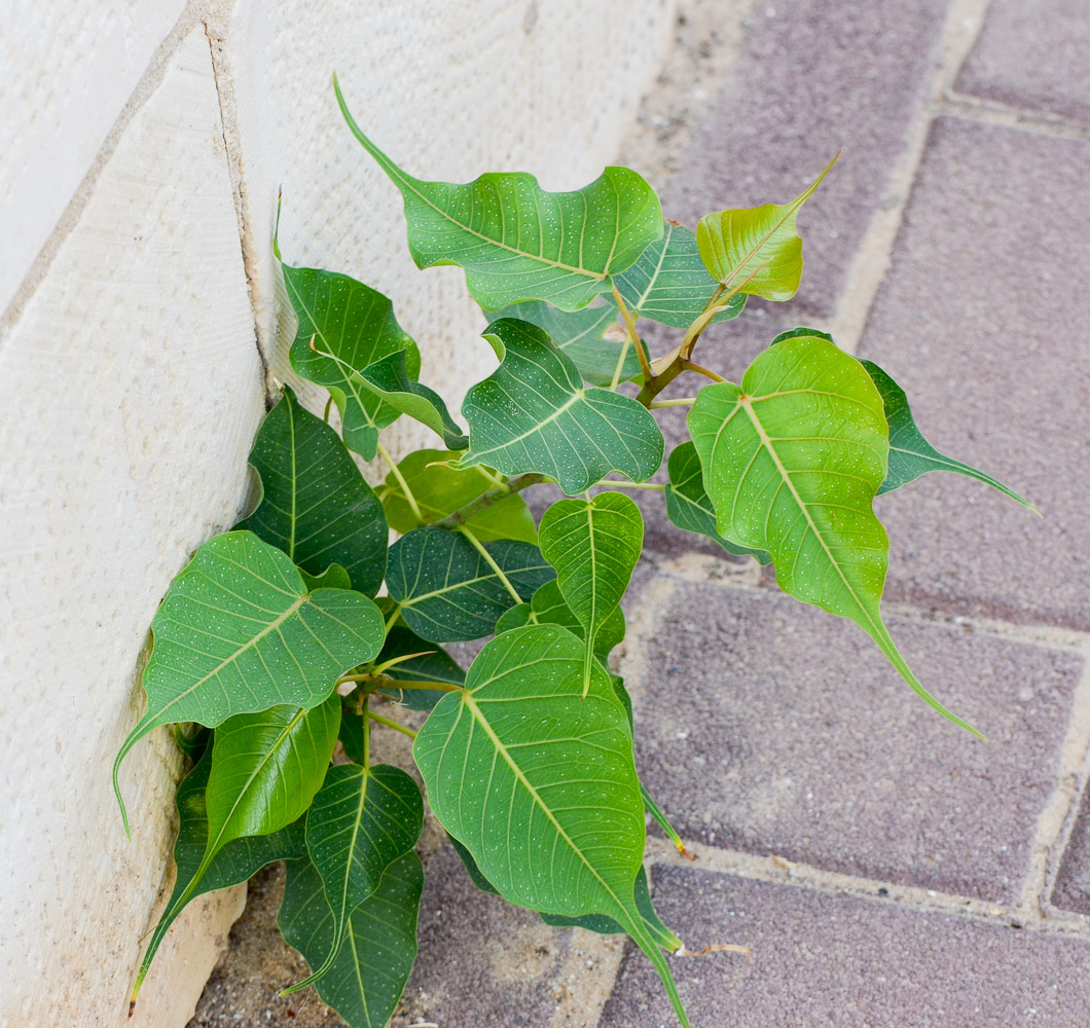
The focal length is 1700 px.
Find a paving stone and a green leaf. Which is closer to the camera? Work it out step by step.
Paving stone: at (848, 741), depth ≈ 77.1 cm
Green leaf: at (806, 480), depth ≈ 56.0 cm
Compare the depths: 56.0 < 77.1
Closer to the camera: green leaf
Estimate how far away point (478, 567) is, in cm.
66.4
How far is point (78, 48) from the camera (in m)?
0.513
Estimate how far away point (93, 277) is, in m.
0.533
